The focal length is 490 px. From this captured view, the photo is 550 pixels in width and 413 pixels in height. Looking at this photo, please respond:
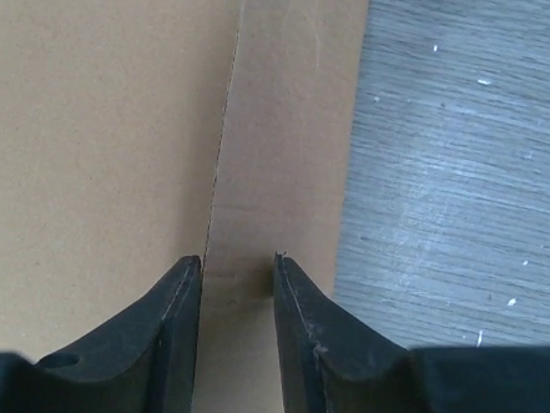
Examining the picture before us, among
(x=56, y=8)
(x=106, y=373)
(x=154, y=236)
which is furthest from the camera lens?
(x=154, y=236)

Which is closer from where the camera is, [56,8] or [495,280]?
[56,8]

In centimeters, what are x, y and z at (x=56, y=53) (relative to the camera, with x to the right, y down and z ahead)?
(-8.2, -5.8, 17.8)

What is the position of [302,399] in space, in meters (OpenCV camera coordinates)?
(0.004, 0.030, 0.076)

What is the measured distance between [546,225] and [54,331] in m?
0.208

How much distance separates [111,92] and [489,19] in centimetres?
13.9

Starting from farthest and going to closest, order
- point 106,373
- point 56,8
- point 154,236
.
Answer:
point 154,236, point 56,8, point 106,373

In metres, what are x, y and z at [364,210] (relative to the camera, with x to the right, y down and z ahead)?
(0.035, 0.002, 0.198)

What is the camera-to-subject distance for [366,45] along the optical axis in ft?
0.588

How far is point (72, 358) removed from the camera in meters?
0.073

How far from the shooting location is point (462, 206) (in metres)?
0.196

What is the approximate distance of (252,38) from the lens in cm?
16.8

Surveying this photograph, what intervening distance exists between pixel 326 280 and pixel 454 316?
0.059 meters

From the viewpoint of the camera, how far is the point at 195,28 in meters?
0.176

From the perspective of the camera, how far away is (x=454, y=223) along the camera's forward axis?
19.9 cm

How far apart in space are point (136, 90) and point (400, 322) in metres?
0.145

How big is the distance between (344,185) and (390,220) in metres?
0.025

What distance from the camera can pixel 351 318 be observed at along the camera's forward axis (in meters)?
0.096

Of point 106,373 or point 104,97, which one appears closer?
point 106,373

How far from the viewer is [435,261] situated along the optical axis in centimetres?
20.4

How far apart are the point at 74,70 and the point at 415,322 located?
17.2 centimetres

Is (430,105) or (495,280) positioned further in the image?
(495,280)

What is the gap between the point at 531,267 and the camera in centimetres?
20.3
